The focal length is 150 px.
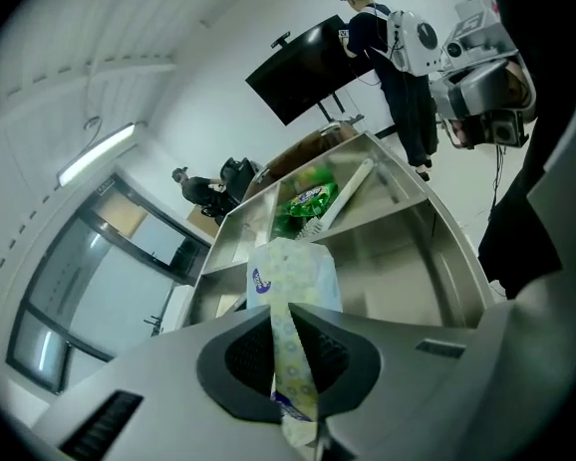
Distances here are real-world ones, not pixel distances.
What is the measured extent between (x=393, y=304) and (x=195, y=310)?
1.275 feet

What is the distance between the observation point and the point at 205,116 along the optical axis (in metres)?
1.956

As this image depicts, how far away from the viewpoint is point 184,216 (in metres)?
2.630

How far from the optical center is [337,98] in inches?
63.02

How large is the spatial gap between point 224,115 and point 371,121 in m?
2.312

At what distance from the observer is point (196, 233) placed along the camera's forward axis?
2871 millimetres

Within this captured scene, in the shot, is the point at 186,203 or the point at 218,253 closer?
the point at 218,253

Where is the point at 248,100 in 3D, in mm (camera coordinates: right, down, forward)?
(-590, -1979, 1794)

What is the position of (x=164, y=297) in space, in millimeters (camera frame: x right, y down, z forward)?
(-2158, 1194, 2082)

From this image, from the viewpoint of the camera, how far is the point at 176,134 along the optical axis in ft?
7.027

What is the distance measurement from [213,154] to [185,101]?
1099mm

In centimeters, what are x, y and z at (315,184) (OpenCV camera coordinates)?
(7.0, -11.6, 36.7)

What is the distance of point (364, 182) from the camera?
0.298 meters

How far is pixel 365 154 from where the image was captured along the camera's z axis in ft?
0.912

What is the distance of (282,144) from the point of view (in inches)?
90.51

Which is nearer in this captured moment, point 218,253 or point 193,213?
point 218,253

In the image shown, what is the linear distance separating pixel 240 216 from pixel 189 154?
3013 millimetres

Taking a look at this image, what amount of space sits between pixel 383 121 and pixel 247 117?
2.122 m

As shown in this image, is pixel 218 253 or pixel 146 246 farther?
pixel 146 246

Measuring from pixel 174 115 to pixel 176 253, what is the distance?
262.2cm

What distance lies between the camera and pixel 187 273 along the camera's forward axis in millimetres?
2595

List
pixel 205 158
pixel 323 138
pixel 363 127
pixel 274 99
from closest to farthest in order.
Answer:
pixel 323 138, pixel 274 99, pixel 363 127, pixel 205 158

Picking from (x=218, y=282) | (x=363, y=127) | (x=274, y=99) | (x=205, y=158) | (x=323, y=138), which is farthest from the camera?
(x=205, y=158)
